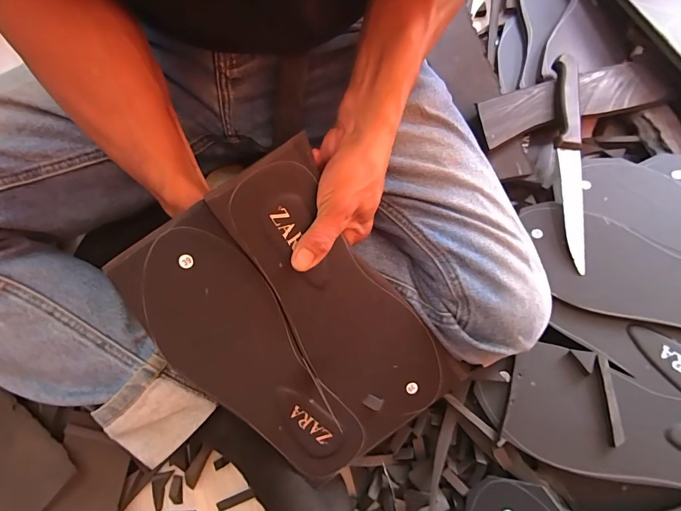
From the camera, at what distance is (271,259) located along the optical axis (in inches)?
10.90

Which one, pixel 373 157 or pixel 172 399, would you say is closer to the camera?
pixel 373 157

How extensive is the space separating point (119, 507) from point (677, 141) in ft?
2.385

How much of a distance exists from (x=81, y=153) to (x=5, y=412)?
0.272 meters

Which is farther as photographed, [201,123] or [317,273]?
[201,123]

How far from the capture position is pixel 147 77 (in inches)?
10.55

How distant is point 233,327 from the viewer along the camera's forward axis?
0.967 feet

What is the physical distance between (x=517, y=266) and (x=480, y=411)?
0.497ft

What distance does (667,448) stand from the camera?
0.965 ft

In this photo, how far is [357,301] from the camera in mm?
304

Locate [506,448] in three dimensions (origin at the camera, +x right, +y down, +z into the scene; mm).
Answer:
(152, 177, 331)

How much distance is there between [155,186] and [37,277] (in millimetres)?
150

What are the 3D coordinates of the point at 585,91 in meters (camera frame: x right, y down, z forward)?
(0.294, -0.196, 0.432)

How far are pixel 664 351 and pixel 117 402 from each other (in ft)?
1.613

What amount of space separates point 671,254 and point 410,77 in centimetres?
31.0

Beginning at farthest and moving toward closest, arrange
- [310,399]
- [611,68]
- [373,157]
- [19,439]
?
[611,68] > [19,439] > [310,399] > [373,157]

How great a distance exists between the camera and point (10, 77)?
12.47 inches

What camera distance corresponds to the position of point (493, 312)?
0.933ft

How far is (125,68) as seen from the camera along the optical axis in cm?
25.6

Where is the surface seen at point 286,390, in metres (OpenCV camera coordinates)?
(-0.047, 0.116, 0.311)

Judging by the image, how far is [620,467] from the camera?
0.299m

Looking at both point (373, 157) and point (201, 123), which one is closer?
point (373, 157)

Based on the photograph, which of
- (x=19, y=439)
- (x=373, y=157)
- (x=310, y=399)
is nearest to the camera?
(x=373, y=157)
